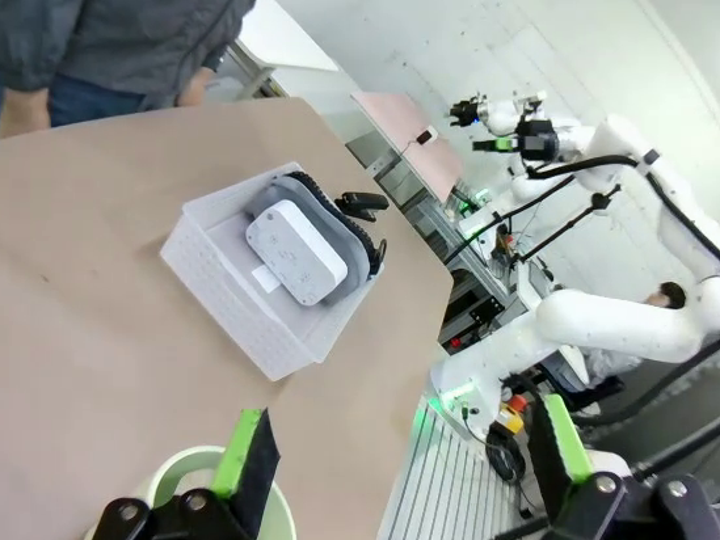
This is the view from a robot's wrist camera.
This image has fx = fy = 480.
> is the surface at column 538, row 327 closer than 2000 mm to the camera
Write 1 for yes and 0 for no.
1
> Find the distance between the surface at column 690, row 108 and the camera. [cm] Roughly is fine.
~249 cm
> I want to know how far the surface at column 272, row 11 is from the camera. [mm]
~1383 mm
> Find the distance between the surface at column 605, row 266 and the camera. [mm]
~3260 mm
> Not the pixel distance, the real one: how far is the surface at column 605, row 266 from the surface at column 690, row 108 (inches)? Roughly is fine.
~53 in
